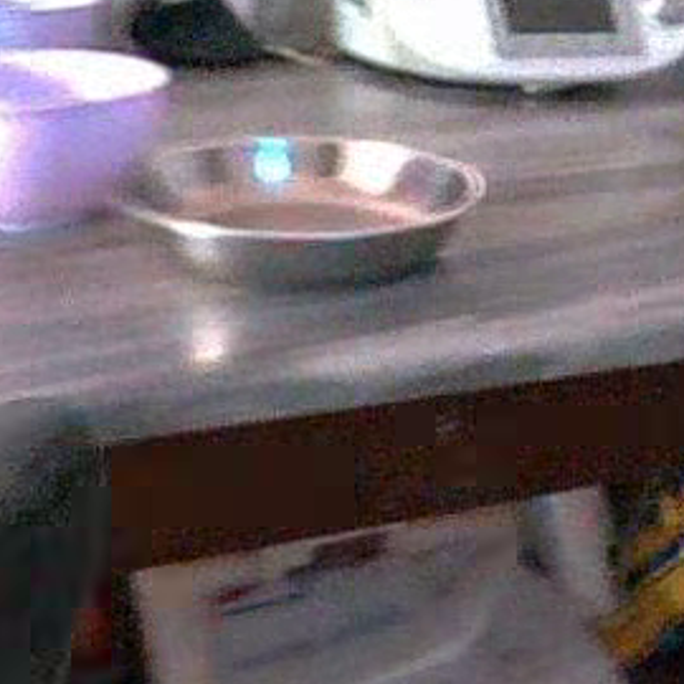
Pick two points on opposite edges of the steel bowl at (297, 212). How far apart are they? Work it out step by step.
True size ≈ 13.3 cm
Edge pixels: (130, 212), (464, 212)
Size in pixels = 464 - 130 = 334 px
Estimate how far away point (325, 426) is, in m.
0.388
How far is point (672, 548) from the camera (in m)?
0.974
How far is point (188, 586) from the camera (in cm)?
92.0
